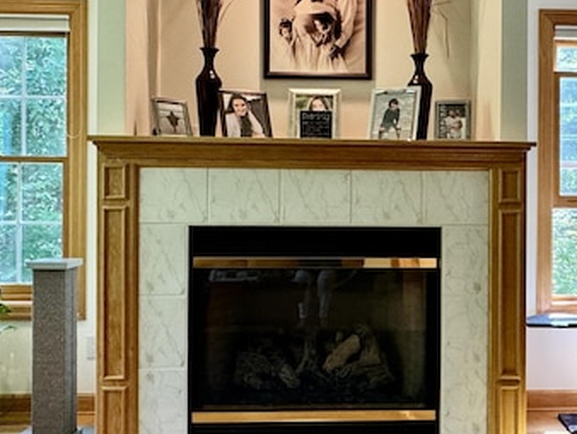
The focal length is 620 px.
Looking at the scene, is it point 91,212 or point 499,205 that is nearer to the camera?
point 499,205

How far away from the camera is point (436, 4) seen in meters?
3.06

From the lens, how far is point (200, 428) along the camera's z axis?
9.02 ft

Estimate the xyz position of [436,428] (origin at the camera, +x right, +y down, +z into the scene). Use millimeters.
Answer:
(651, 921, 2688)

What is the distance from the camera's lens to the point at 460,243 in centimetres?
266

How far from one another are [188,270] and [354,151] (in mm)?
875

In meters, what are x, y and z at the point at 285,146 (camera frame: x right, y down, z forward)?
(0.00, -0.30, 2.63)

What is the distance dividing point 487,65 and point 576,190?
0.96 metres

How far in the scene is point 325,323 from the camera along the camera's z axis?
281cm

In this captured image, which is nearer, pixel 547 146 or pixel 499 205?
pixel 499 205

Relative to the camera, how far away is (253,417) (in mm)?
2745

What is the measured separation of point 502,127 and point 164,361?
1774 mm

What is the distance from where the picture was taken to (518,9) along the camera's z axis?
8.55 ft

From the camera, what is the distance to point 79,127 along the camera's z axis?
10.9 feet

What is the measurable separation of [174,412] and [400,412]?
97 cm

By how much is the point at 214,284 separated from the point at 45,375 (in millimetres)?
840

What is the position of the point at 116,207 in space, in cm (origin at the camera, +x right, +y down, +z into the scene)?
(-71, -4, 268)

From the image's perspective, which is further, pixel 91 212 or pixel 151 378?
pixel 91 212

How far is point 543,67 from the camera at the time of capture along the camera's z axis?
10.3 ft

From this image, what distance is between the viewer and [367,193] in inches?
105

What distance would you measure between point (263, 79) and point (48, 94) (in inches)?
45.8
